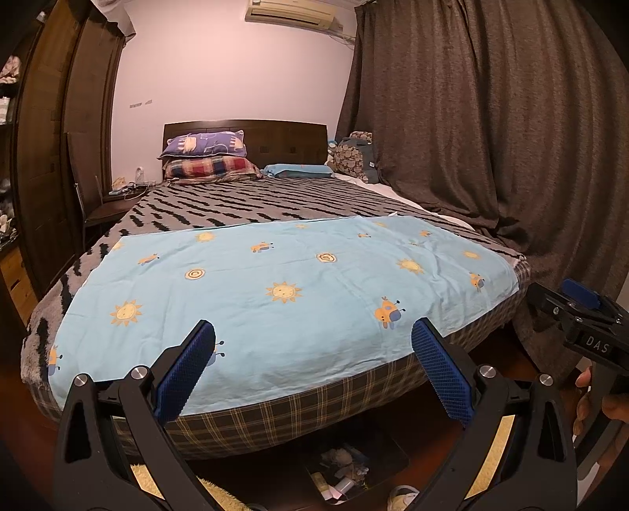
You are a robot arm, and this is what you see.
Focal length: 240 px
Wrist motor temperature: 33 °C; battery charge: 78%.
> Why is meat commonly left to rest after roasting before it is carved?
Resting allows the juices to redistribute so that less is lost when the meat is carved.
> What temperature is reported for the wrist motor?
The wrist motor temperature is reported as 33 °C.
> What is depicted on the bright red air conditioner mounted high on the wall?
The air conditioner on the wall is not bright red; it is a pale cream or off-white colour.
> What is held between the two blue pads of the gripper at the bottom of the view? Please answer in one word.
Nothing.
> Of the zebra blanket @ (256,204) and the light blue cartoon sheet @ (275,299), which has the smaller depth?
light blue cartoon sheet
> Let me know the depth of the bed @ (275,417). In m, please. Number only.
0.270
> Can you measure the zebra blanket @ (256,204) to the light blue cartoon sheet @ (275,299)? In m, please. Number only.
0.685
> How far does pixel (468,213) lie from the point of view of this shot? In m, please. Number only.
1.124
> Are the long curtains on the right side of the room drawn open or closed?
The curtains are drawn closed.
